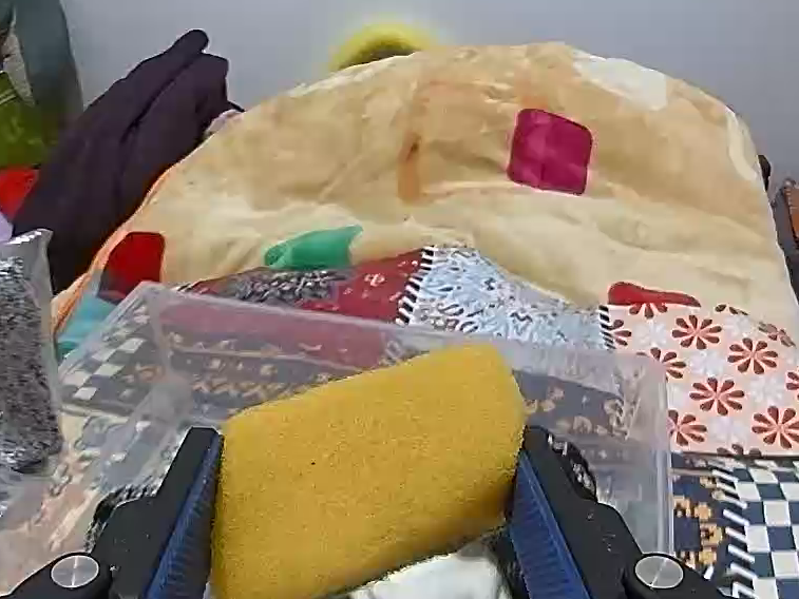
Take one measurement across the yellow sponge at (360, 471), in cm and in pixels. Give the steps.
Physical span ≈ 3.4 cm
Endpoints: (333, 383), (391, 570)
Apparent span = √((391 - 333)² + (570 - 383)²) = 196 px
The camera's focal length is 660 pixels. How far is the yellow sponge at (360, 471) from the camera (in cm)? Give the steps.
Depth = focal length · physical span / apparent span = 660 · 3.4 / 196 = 11.4 cm
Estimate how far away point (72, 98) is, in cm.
168.9
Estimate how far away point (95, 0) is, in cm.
155.0
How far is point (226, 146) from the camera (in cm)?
80.1
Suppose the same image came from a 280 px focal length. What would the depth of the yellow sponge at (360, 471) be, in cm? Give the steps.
Depth = focal length · physical span / apparent span = 280 · 3.4 / 196 = 4.9 cm
